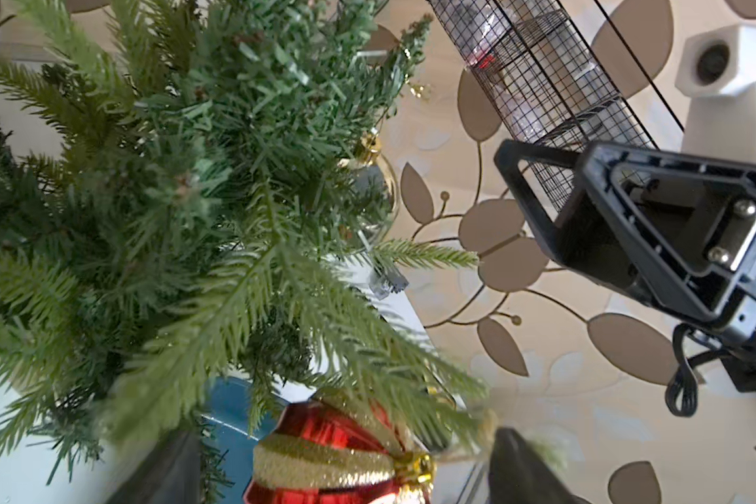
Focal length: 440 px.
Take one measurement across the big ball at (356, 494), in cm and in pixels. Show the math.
Real span: about 6.9 cm
Endpoints: (244, 494), (431, 494)
Apparent span = 431 - 244 = 187 px
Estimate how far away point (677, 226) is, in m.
0.214
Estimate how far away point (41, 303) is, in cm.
17.2
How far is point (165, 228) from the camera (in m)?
0.135
